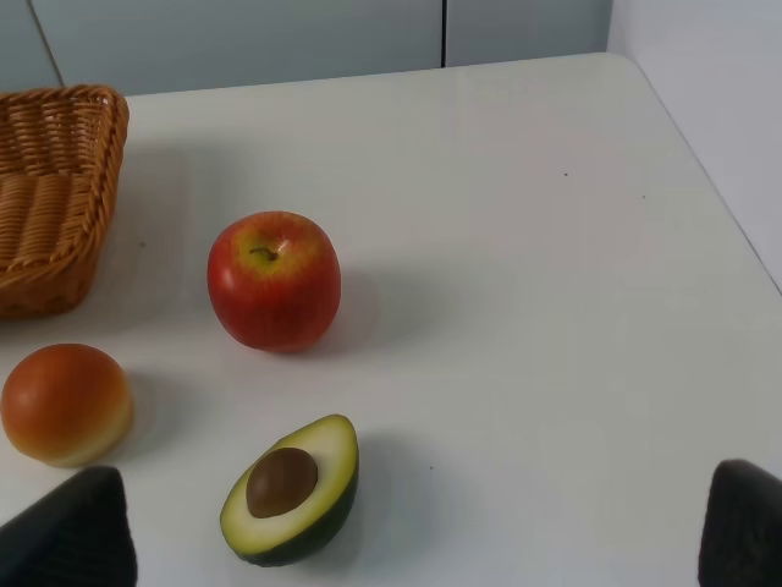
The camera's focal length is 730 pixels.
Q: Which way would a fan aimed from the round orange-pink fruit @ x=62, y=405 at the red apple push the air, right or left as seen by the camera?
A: right
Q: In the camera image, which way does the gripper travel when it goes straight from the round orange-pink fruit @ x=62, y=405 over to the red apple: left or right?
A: right
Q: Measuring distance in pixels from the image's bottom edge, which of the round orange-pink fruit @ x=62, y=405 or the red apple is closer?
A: the round orange-pink fruit
